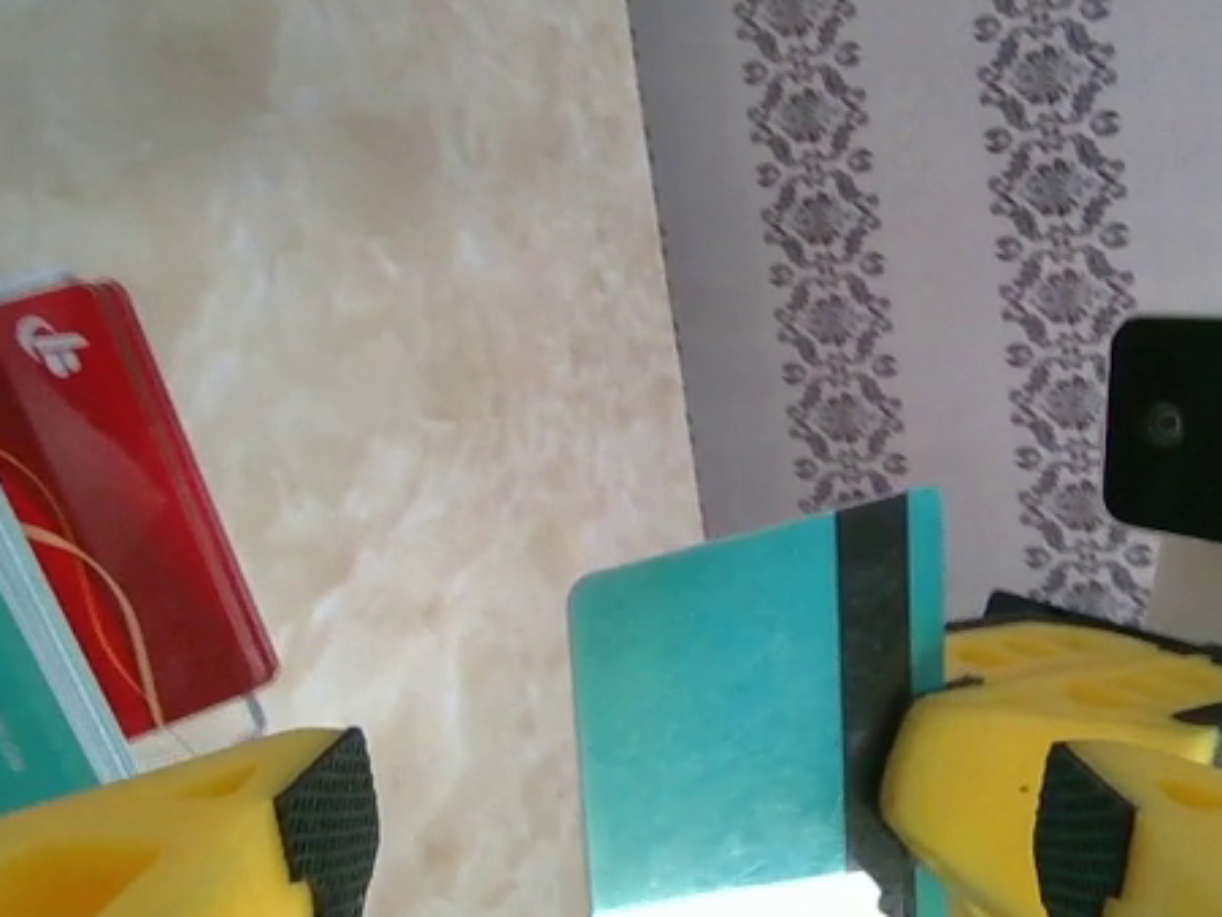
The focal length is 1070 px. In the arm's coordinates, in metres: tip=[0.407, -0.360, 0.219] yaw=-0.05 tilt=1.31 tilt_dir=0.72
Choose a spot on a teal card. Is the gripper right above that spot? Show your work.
Teal card: at (717, 769)
Going straight down, the gripper lands: left of the image
Offset right in the image ≈ 0.025 m
Offset up in the image ≈ 0.000 m
Image right, in the arm's axes = (cos(yaw), sin(yaw)) = (cos(-0.05), sin(-0.05)) = (0.999, -0.050)
Image up, in the arm's axes = (-sin(yaw), cos(yaw)) = (0.050, 0.999)
Move = offset right · image right + offset up · image up = 0.025 · (0.999, -0.050) + 0.000 · (0.050, 0.999) = (0.025, -0.001) m
Goal = tip + move = (0.407, -0.360) + (0.025, -0.001) = (0.432, -0.361) m
Distance to move = √(0.025² + (-0.001)²) = 0.025 m
Lined up (within 0.02 m)? 0.025 ≥ 0.02, so no
